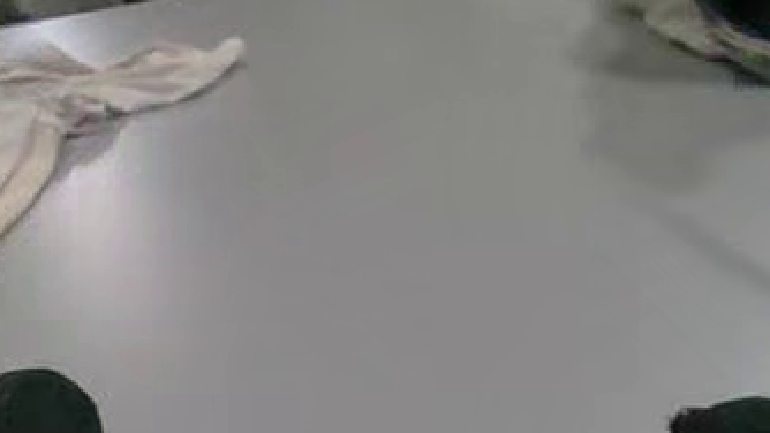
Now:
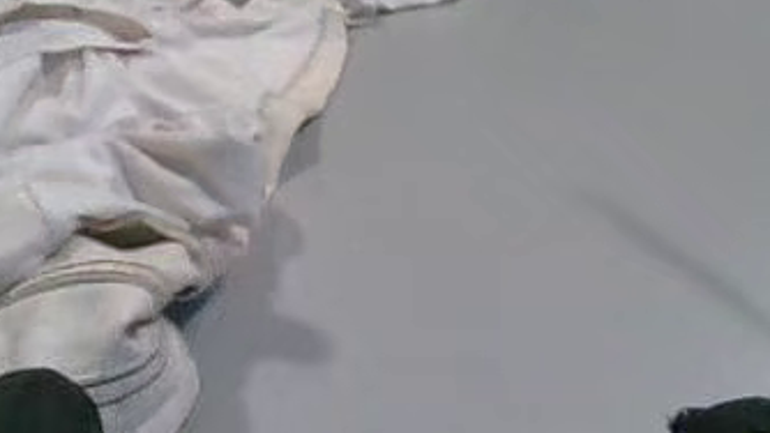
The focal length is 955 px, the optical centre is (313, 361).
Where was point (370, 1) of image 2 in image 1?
[97, 106]
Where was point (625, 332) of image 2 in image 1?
out of view
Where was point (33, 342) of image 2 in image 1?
out of view
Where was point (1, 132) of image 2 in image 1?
out of view
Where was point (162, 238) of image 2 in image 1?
out of view
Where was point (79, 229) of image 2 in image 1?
out of view
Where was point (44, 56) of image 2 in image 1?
out of view
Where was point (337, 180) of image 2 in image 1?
out of view
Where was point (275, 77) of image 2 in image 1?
out of view
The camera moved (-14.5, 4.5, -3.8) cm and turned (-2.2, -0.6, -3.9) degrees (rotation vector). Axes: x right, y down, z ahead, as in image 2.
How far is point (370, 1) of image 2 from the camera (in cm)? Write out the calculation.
Match in image 1: (97, 106)
Lens distortion: small
With the camera's turn undone = (97, 106) rotated by (2.2, 0.6, 3.9) degrees = (124, 53)
Parallax in x = 124 - 370 = -246 px
Pixels from centre = 124 - 313 = -189 px
Depth = (focal length · move right - pixels from centre · move ahead) / parallax = (955 · (-14.5) - (-189) · (-3.8)) / (-246) = (-13847.5 - 718.2) / (-246) = -14565.7 / (-246) = 59.2 cm
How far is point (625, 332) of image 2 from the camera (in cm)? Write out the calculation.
Match in image 1: out of view, so can't triangulate
Estimated depth ≈ 32.2 cm
